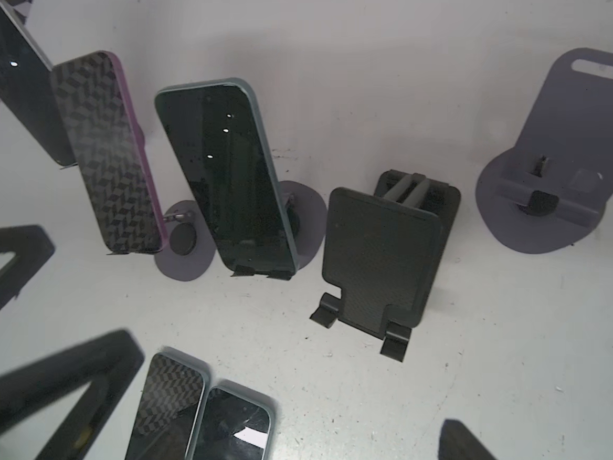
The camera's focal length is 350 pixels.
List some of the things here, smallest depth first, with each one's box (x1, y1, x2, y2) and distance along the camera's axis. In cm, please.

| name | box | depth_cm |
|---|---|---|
| black phone stand | [310, 170, 461, 362] | 21.0 |
| black smartphone | [155, 79, 298, 279] | 22.2 |
| pink smartphone | [50, 51, 168, 254] | 27.0 |
| gray phone stand | [279, 181, 327, 270] | 33.7 |
| black phone stand | [155, 200, 216, 281] | 37.2 |

